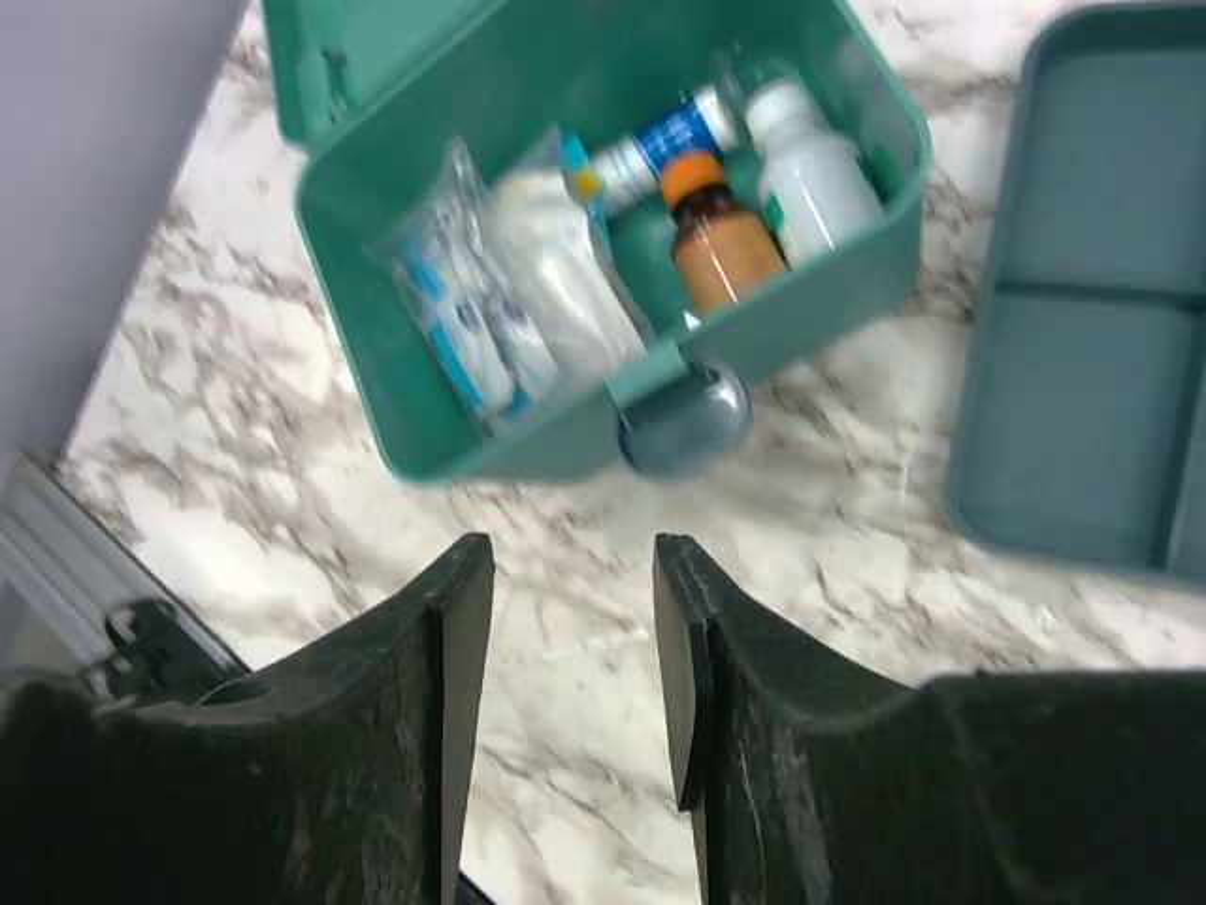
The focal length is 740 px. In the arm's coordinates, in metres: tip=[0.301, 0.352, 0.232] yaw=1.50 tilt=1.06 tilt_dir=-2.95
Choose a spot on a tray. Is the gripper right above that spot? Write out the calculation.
Tray: at (1078, 457)
Spot straight below the gripper: (777, 547)
Gap right in the image ≈ 0.123 m
Gap up in the image ≈ 0.035 m
Image right, in the arm's axes = (cos(yaw), sin(yaw)) = (cos(1.50), sin(1.50)) = (0.071, 0.997)
Image up, in the arm's axes = (-sin(yaw), cos(yaw)) = (-0.997, 0.071)
Move = gap right × image right + gap up × image up = 0.123 × (0.071, 0.997) + 0.035 × (-0.997, 0.071) = (-0.026, 0.125) m
Target = tip + move = (0.301, 0.352) + (-0.026, 0.125) = (0.275, 0.477) m
Length of the move = √((-0.026)² + 0.125²) = 0.128 m
Lined up (within 0.02 m)? 0.128 ≥ 0.02, so no
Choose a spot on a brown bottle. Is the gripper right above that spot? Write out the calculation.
Brown bottle: at (726, 253)
Spot straight below the gripper: (777, 547)
Gap right in the image ≈ -0.008 m
Gap up in the image ≈ 0.125 m
Image right, in the arm's axes = (cos(yaw), sin(yaw)) = (cos(1.50), sin(1.50)) = (0.071, 0.997)
Image up, in the arm's axes = (-sin(yaw), cos(yaw)) = (-0.997, 0.071)
Move = gap right × image right + gap up × image up = -0.008 × (0.071, 0.997) + 0.125 × (-0.997, 0.071) = (-0.125, 0.001) m
Target = tip + move = (0.301, 0.352) + (-0.125, 0.001) = (0.176, 0.353) m
Length of the move = √((-0.125)² + 0.001²) = 0.125 m
Lined up (within 0.02 m)? 0.125 ≥ 0.02, so no
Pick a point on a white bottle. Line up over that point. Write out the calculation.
White bottle: at (814, 189)
Spot straight below the gripper: (777, 547)
Gap right in the image ≈ 0.031 m
Gap up in the image ≈ 0.145 m
Image right, in the arm's axes = (cos(yaw), sin(yaw)) = (cos(1.50), sin(1.50)) = (0.071, 0.997)
Image up, in the arm's axes = (-sin(yaw), cos(yaw)) = (-0.997, 0.071)
Move = gap right × image right + gap up × image up = 0.031 × (0.071, 0.997) + 0.145 × (-0.997, 0.071) = (-0.142, 0.041) m
Target = tip + move = (0.301, 0.352) + (-0.142, 0.041) = (0.159, 0.393) m
Length of the move = √((-0.142)² + 0.041²) = 0.148 m
Already lined up (within 0.02 m)? 0.148 ≥ 0.02, so no
